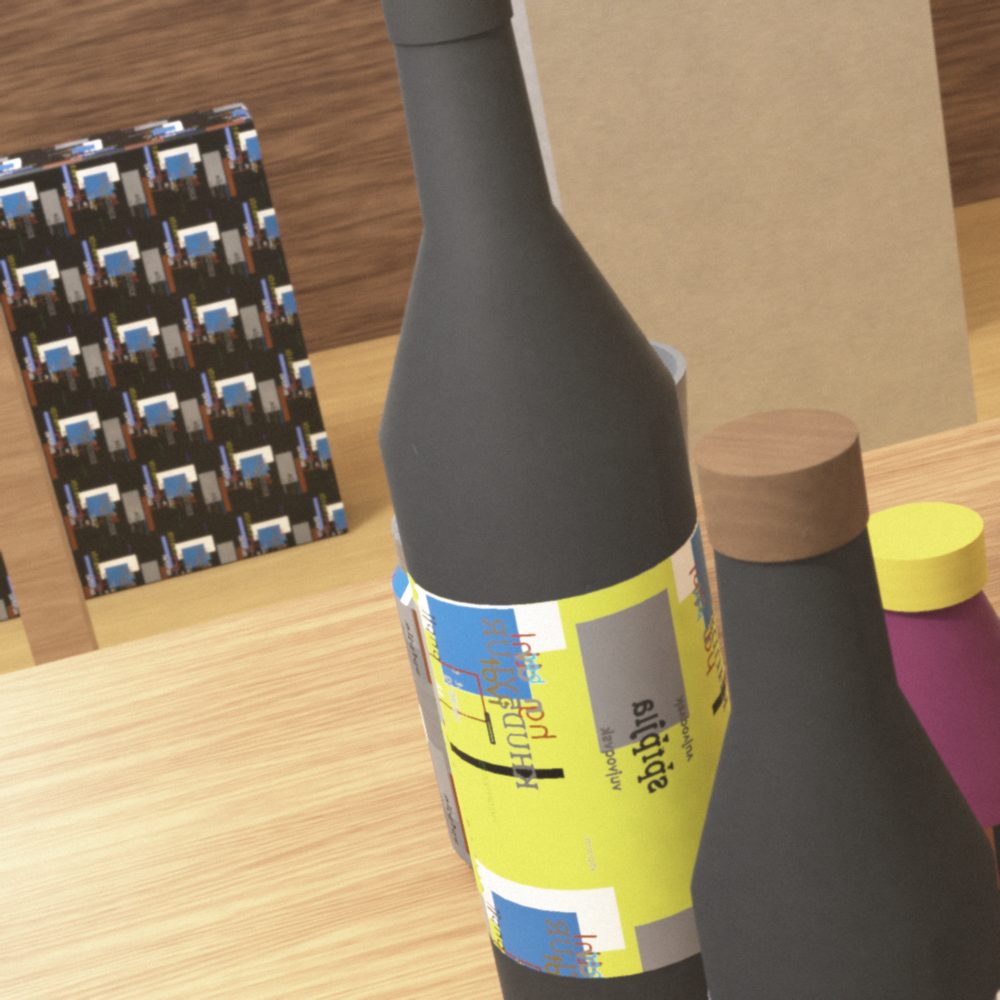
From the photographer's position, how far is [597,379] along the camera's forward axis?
0.565 metres

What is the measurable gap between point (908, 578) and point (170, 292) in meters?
2.704

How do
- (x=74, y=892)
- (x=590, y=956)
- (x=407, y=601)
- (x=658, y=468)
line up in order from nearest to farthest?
(x=658, y=468)
(x=590, y=956)
(x=407, y=601)
(x=74, y=892)

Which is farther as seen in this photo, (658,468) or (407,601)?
(407,601)

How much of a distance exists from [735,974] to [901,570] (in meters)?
0.117

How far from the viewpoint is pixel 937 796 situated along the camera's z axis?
44.7 cm

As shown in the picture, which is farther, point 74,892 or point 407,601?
point 74,892

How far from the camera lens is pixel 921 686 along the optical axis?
0.539 m

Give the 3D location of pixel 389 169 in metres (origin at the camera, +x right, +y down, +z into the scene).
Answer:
(-0.186, -0.557, 3.991)

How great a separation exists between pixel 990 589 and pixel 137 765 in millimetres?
317

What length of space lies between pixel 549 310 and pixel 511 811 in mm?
132

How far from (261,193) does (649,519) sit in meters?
2.623

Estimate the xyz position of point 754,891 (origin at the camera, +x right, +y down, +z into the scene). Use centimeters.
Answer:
(4.8, 7.4, 44.6)

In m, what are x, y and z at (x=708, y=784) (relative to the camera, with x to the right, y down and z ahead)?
(0.054, 0.073, 0.610)

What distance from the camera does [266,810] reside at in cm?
81.3

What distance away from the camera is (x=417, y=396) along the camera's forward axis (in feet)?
1.877

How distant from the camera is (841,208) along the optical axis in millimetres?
2276

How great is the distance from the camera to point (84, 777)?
0.859 m

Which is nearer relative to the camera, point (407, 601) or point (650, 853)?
point (650, 853)

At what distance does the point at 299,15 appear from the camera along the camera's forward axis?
3.874 metres

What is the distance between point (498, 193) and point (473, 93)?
24mm

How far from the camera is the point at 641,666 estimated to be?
58.6 centimetres

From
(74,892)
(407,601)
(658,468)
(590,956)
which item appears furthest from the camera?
(74,892)
